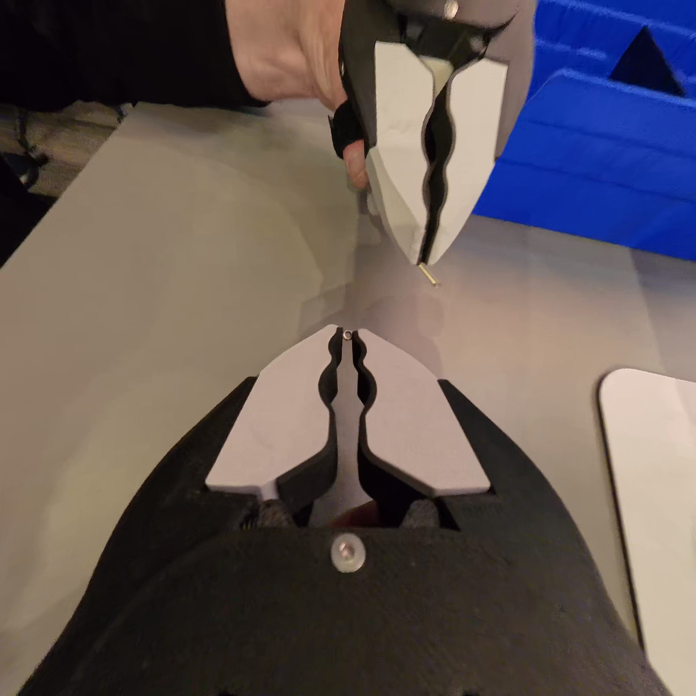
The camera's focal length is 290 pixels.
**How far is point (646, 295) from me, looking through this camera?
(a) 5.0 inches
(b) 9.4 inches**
b

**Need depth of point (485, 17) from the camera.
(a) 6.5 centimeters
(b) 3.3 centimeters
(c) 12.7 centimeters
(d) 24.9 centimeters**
c

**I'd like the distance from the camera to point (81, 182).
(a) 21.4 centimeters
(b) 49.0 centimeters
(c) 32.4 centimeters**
a

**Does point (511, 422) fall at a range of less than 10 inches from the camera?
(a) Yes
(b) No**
a

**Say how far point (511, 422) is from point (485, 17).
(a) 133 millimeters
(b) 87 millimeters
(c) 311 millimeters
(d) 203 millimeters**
d

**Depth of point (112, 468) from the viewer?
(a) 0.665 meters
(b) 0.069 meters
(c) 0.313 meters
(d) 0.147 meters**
d

